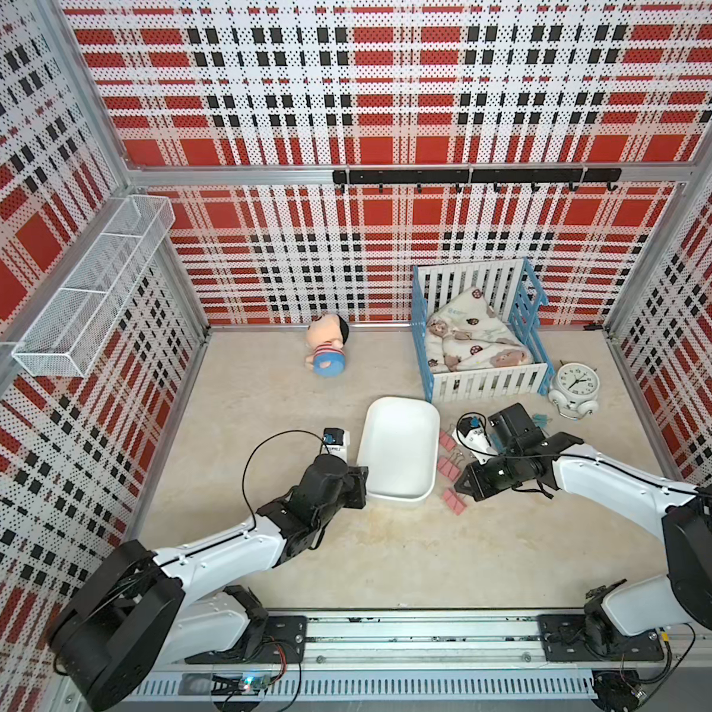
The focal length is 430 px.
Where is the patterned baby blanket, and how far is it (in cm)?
(465, 334), 119.2 cm
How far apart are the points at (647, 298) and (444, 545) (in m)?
0.818
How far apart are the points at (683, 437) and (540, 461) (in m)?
0.570
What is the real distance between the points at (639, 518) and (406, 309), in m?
0.870
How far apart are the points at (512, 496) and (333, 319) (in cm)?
60.0
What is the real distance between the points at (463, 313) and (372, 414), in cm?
37.8
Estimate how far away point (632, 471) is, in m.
0.541
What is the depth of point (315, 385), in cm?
111.2
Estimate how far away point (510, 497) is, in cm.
92.3
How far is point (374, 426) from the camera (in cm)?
101.5
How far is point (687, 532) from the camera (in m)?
0.435
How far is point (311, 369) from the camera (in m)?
1.104
